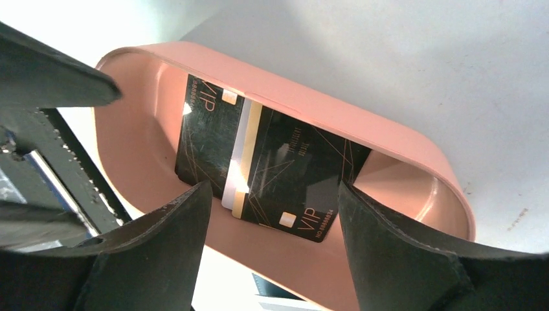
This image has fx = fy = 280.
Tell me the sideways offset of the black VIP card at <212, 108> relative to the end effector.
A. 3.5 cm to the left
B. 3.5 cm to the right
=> A
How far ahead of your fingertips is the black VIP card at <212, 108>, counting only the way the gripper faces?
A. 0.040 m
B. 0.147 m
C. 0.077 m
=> A
